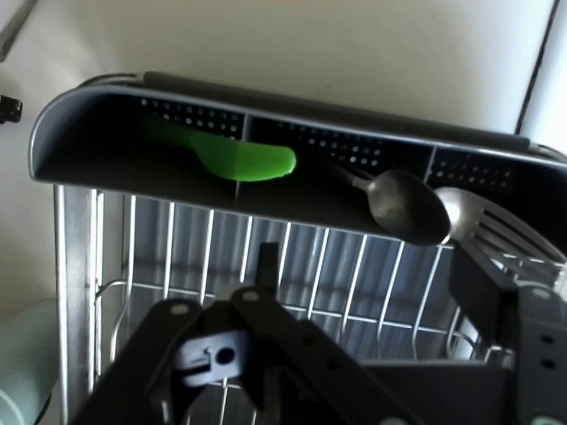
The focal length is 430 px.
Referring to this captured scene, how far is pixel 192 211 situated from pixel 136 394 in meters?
0.272

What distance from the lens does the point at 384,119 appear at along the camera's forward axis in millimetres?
228

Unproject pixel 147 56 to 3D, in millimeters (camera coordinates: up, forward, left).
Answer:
(123, 346, 108)

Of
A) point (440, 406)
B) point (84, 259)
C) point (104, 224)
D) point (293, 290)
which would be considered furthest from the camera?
point (293, 290)

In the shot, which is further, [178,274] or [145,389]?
[178,274]

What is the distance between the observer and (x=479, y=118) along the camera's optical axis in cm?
35.4

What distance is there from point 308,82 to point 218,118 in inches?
5.28

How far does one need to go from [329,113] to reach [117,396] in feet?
0.563

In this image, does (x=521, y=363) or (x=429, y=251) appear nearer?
(x=521, y=363)

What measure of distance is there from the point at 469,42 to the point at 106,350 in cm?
38.8

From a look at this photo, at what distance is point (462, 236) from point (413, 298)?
15.0cm

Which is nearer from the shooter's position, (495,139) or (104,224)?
(495,139)

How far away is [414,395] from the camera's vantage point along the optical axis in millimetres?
85

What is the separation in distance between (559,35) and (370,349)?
11.39 inches

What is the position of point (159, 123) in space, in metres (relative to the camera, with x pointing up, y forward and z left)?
(0.054, 0.265, 0.075)

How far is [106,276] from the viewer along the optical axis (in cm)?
35.3

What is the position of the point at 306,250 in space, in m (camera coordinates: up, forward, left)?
(-0.031, 0.357, -0.019)

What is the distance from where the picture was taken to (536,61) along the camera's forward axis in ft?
1.110

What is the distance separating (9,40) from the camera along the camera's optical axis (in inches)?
13.54

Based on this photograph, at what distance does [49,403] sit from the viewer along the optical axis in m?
0.447

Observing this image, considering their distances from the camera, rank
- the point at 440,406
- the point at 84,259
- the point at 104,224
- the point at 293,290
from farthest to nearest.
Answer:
1. the point at 293,290
2. the point at 104,224
3. the point at 84,259
4. the point at 440,406

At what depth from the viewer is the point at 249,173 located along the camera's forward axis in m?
0.215

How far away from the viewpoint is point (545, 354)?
88 mm
